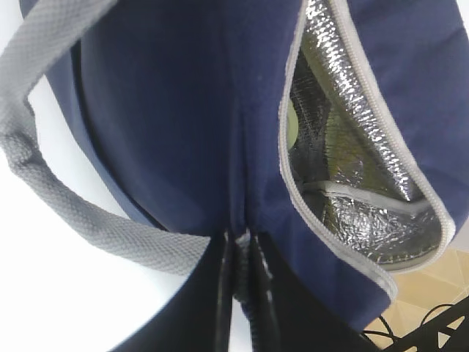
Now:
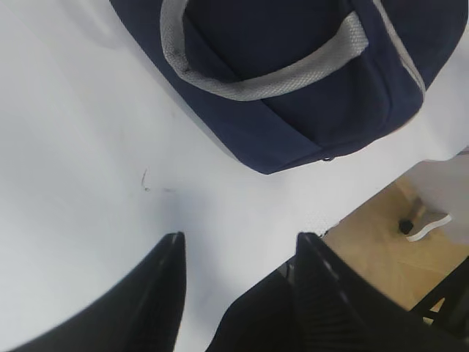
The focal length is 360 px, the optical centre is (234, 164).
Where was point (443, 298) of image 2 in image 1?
[462, 317]
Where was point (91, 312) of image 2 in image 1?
on the gripper
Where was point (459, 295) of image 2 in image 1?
out of view
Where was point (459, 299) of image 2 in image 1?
out of view
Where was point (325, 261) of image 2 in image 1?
on the gripper
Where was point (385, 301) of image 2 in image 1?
on the gripper
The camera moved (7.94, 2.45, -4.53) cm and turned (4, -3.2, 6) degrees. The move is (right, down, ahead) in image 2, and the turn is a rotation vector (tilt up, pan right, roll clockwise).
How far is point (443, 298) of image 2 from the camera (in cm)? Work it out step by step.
In image 1: (462, 317)
Lens distortion: small
Corrected for the turn = (462, 317) rotated by (-4, 3.2, -6) degrees = (517, 327)
Disparity in x = 517 - 443 = 74 px
Pixels from centre = 517 - 234 = 283 px
Depth = (focal length * move right - pixels from centre * move ahead) / disparity = (360 * 7.94 - 283 * (-4.53)) / 74 = (2858.4 - (-1281.99)) / 74 = 4140.39 / 74 = 56.0 cm
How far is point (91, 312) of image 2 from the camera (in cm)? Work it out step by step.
In image 1: it moves with the camera, so can't triangulate
Estimated depth: about 7.4 cm
